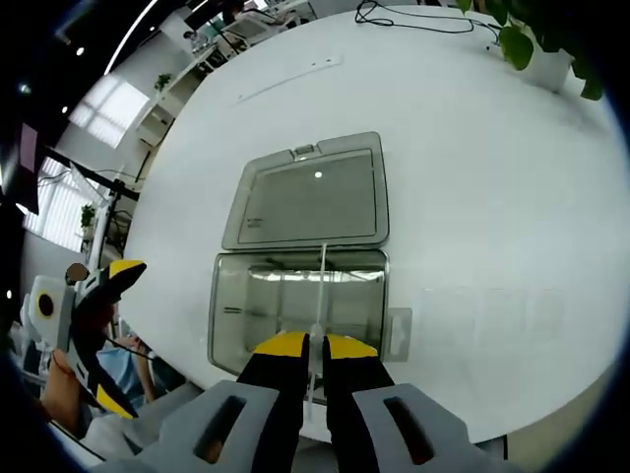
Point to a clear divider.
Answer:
(322, 286)

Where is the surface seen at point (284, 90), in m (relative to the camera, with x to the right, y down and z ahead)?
(-0.059, -0.292, 0.323)

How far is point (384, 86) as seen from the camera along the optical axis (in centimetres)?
23.0

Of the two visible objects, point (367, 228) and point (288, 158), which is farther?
point (288, 158)

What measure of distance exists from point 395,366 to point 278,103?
0.413 m

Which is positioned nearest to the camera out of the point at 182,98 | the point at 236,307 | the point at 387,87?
the point at 236,307

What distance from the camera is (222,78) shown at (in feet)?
1.854

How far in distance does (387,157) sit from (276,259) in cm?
15.4

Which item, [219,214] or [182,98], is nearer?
[219,214]

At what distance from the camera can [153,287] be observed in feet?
1.076

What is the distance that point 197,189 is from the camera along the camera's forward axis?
334 millimetres

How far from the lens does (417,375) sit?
0.430 feet

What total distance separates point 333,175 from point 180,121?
78.6 centimetres

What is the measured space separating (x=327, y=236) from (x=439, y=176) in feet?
0.409

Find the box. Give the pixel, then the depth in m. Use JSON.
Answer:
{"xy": [247, 310], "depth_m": 0.213}

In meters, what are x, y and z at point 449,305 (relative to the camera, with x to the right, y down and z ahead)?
(0.109, 0.052, 0.139)

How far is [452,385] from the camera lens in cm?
11.4

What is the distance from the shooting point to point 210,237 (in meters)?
0.276

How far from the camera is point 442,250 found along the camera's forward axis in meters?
0.153
